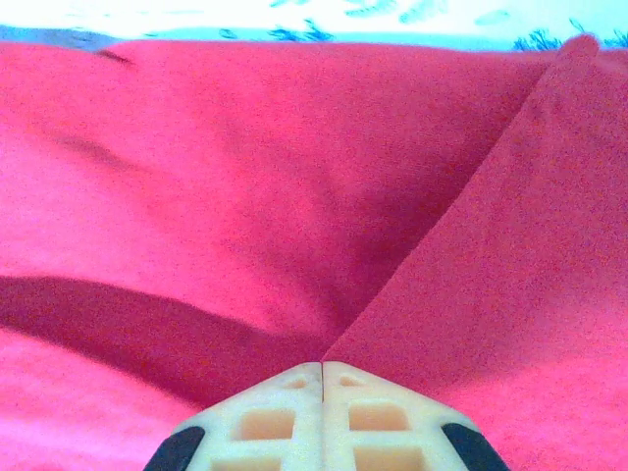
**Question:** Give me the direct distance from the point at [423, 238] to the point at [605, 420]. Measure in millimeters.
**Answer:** It comes to 80 millimetres.

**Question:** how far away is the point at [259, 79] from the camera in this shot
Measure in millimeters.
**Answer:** The point at [259, 79] sits about 118 millimetres away.

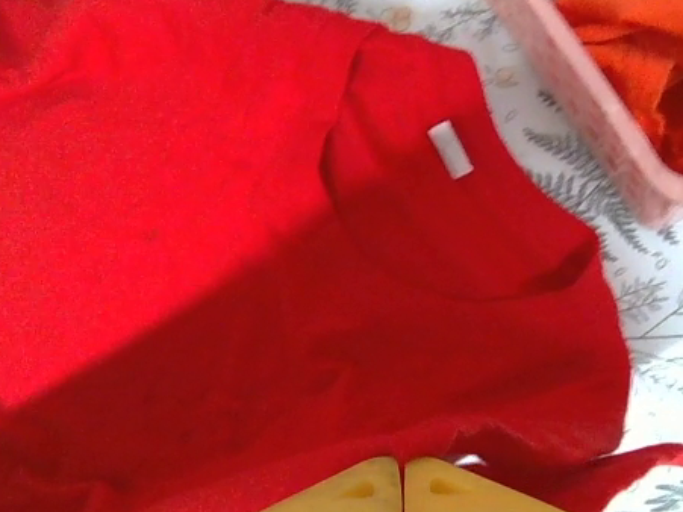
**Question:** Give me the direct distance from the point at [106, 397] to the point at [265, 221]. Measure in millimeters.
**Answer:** It comes to 114 millimetres.

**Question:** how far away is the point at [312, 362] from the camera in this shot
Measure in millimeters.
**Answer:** The point at [312, 362] sits about 265 millimetres away.

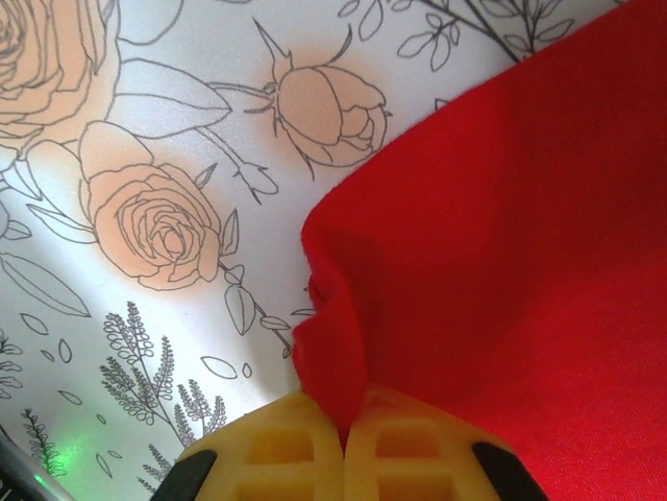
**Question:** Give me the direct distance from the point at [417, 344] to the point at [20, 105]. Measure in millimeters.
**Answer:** It comes to 86 millimetres.

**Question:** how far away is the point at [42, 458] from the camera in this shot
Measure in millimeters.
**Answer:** The point at [42, 458] sits about 109 millimetres away.

